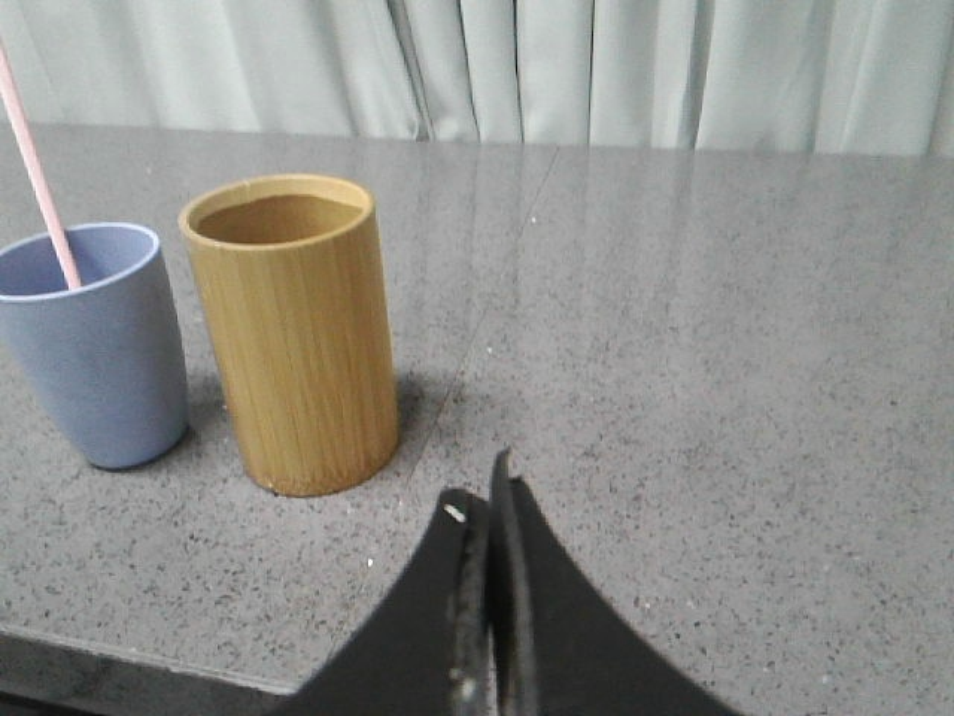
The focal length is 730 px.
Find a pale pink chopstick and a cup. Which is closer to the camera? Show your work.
Pale pink chopstick: pixel (27, 145), depth ≈ 35.3 cm
Cup: pixel (283, 246), depth ≈ 28.6 cm
Comparison: 28.6 < 35.3
Answer: cup
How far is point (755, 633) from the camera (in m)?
0.28
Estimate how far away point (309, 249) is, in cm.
29.0
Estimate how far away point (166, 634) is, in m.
0.29
